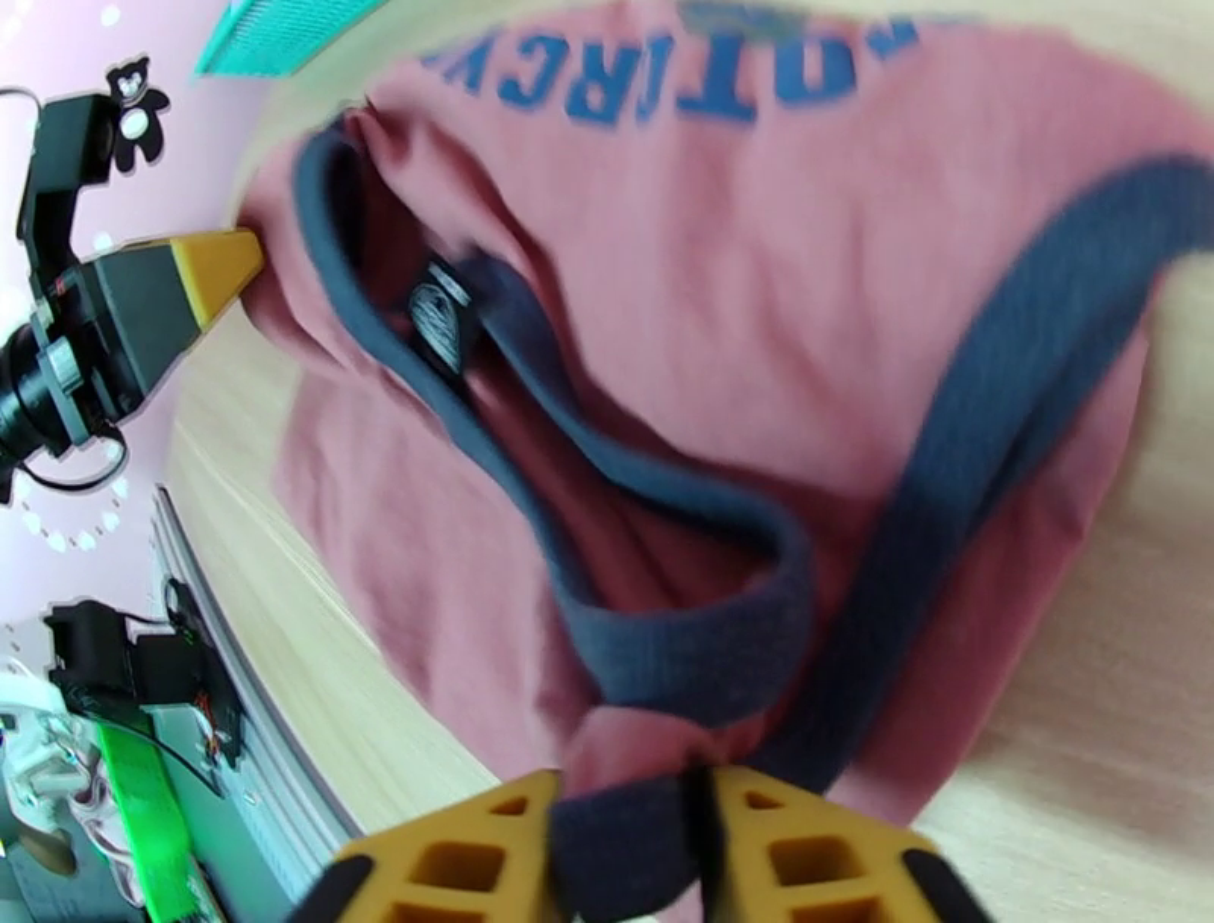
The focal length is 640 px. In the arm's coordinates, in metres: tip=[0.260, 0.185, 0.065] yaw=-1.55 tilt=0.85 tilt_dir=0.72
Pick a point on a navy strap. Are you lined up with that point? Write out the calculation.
Navy strap: pixel (713, 665)
Going straight down, the gripper lands at: (788, 718)
Error right in the image ≈ 0.008 m, after correcting for the viewing angle (in raw pixels, the point is left of the landing spot)
Error up in the image ≈ 0.021 m
Image right, in the arm's axes = (cos(yaw), sin(yaw)) = (cos(-1.55), sin(-1.55)) = (0.021, -1.000)
Image up, in the arm's axes = (-sin(yaw), cos(yaw)) = (1.000, 0.021)
Move = error right × image right + error up × image up = 0.008 × (0.021, -1.000) + 0.021 × (1.000, 0.021) = (0.021, -0.008) m
New position = tip + move = (0.260, 0.185) + (0.021, -0.008) = (0.281, 0.177) m
Distance to move = √(0.021² + (-0.008)²) = 0.022 m
Lined up (within 0.02 m)? 0.022 ≥ 0.02, so no
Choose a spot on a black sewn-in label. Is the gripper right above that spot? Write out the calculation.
Black sewn-in label: pixel (445, 325)
Going straight down, the gripper lands at: (788, 718)
Error right in the image ≈ -0.083 m
Error up in the image ≈ 0.102 m
Image right, in the arm's axes = (cos(yaw), sin(yaw)) = (cos(-1.55), sin(-1.55)) = (0.021, -1.000)
Image up, in the arm's axes = (-sin(yaw), cos(yaw)) = (1.000, 0.021)
Move = error right × image right + error up × image up = -0.083 × (0.021, -1.000) + 0.102 × (1.000, 0.021) = (0.100, 0.085) m
New position = tip + move = (0.260, 0.185) + (0.100, 0.085) = (0.360, 0.270) m
Distance to move = √(0.100² + 0.085²) = 0.131 m
Lined up (within 0.02 m)? 0.131 ≥ 0.02, so no
